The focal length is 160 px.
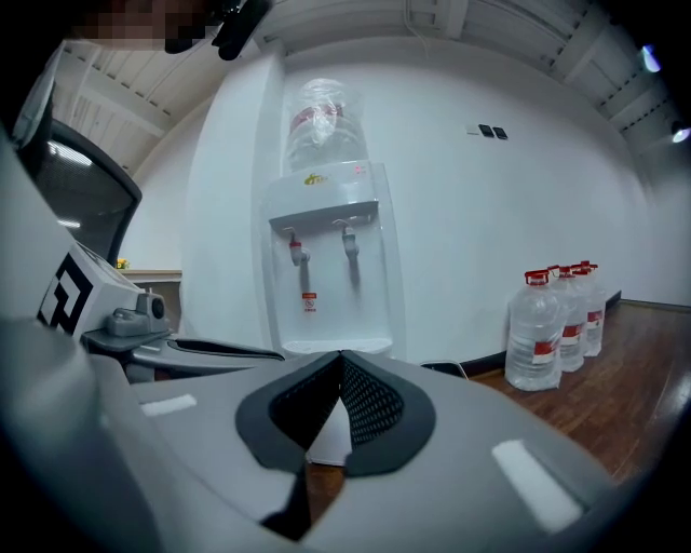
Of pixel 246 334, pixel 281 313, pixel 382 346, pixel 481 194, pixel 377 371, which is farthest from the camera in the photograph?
pixel 481 194

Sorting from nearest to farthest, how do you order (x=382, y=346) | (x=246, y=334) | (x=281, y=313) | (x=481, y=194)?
(x=382, y=346)
(x=281, y=313)
(x=246, y=334)
(x=481, y=194)

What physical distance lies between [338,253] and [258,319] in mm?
430

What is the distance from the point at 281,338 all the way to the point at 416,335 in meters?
0.57

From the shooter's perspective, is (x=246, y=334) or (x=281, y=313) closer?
(x=281, y=313)

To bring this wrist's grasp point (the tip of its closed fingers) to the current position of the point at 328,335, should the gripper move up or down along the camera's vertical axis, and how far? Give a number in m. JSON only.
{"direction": "down", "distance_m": 0.088}

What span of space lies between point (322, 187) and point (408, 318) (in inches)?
23.57

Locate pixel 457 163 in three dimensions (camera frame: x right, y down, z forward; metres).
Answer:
(0.587, -0.561, 0.652)

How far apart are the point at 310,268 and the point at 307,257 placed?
0.082ft

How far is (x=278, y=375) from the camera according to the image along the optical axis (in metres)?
0.07

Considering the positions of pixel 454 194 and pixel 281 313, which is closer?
pixel 281 313

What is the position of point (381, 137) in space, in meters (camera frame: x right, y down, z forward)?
(0.197, -0.703, 0.702)

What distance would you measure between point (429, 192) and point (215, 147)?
3.808ft

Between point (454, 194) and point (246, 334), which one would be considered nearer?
point (246, 334)

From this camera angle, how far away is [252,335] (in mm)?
555

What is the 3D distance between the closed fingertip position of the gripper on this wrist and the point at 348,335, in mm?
247

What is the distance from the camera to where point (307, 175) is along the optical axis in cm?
32.0

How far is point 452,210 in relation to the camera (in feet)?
2.13

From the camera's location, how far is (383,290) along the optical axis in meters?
0.32

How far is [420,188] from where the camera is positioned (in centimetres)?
66.8

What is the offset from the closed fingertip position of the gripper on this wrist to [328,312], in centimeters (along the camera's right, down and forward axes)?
(-2.6, 3.6, 24.0)

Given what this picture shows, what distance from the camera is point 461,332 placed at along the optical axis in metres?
0.62

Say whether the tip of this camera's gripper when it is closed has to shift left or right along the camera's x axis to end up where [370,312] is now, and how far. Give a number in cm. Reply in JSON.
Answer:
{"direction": "right", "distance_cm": 6.3}

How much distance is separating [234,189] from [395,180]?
0.73 metres

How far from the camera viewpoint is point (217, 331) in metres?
0.59

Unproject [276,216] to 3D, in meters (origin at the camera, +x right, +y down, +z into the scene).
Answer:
(-0.146, -0.120, 0.330)

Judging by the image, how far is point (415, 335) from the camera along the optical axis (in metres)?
0.65
